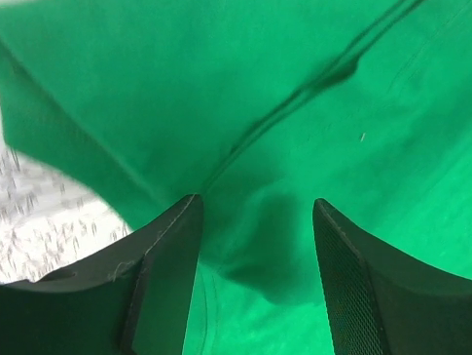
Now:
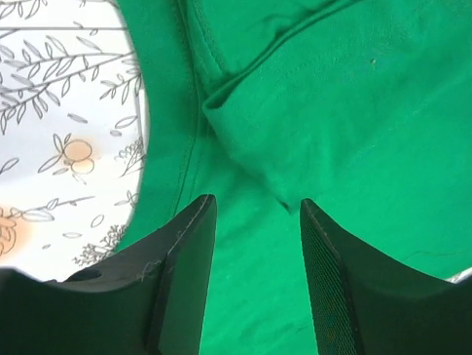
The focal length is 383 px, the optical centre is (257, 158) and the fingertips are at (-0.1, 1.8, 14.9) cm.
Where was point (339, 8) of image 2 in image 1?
[296, 106]
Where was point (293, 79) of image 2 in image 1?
[266, 181]
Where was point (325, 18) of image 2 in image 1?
[284, 121]
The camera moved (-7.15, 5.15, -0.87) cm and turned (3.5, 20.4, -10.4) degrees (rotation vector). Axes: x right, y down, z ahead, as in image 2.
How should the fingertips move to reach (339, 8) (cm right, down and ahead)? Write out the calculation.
Match in image 1: (296, 106)
Lens distortion: small
Corrected for the turn = (296, 106) rotated by (-3.5, -20.4, 10.4) degrees = (165, 124)
Shift in x = 165 - 339 = -174 px
Pixels from centre = 165 - 257 = -92 px
Depth = (focal length × move right - pixels from centre × move ahead) / shift = (383 × (-7.15) - (-92) × (-0.87)) / (-174) = (-2738.45 - 80.04) / (-174) = -2818.49 / (-174) = 16.2 cm
Right of the camera = (x - centre x) × depth / focal length = (339 - 257) × 16.2 / 383 = 3.5 cm
Down from the camera = (y - centre y) × depth / focal length = (8 - 158) × 16.2 / 383 = -6.3 cm
Offset = (right, down, depth) - fingertips = (3.5, -6.3, 16.2) - (-0.1, 1.8, 14.9) = (3.6, -8.1, 1.3) cm
If I closed now, would that point be between the fingertips? no
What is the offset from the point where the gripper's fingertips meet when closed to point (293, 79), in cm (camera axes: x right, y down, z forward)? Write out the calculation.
Match in image 1: (266, 181)
Lens distortion: small
Corrected for the turn = (266, 181) rotated by (-3.5, -20.4, 10.4) degrees = (118, 195)
Shift in x = 118 - 293 = -175 px
Pixels from centre = 118 - 257 = -139 px
Depth = (focal length × move right - pixels from centre × move ahead) / shift = (383 × (-7.15) - (-139) × (-0.87)) / (-175) = (-2738.45 - 120.93) / (-175) = -2859.38 / (-175) = 16.3 cm
Right of the camera = (x - centre x) × depth / focal length = (293 - 257) × 16.3 / 383 = 1.5 cm
Down from the camera = (y - centre y) × depth / focal length = (79 - 158) × 16.3 / 383 = -3.4 cm
Offset = (right, down, depth) - fingertips = (1.5, -3.4, 16.3) - (-0.1, 1.8, 14.9) = (1.6, -5.2, 1.4) cm
If I closed now, would that point be between the fingertips? no
